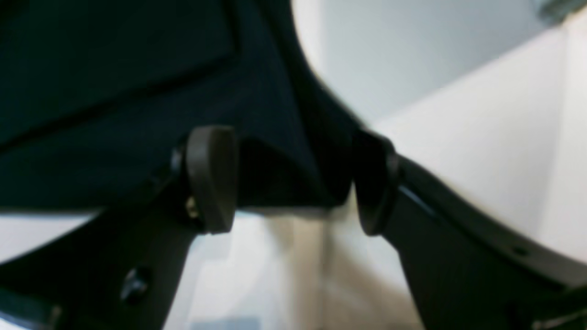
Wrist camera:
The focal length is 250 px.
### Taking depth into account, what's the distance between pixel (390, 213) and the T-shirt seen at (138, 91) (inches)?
5.8in

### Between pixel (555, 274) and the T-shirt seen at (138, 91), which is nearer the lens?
pixel (555, 274)

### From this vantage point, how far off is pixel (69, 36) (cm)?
14.7cm

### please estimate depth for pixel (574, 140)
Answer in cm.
13.7cm

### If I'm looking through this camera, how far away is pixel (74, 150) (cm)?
13.8cm

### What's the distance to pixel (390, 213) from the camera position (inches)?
3.3in

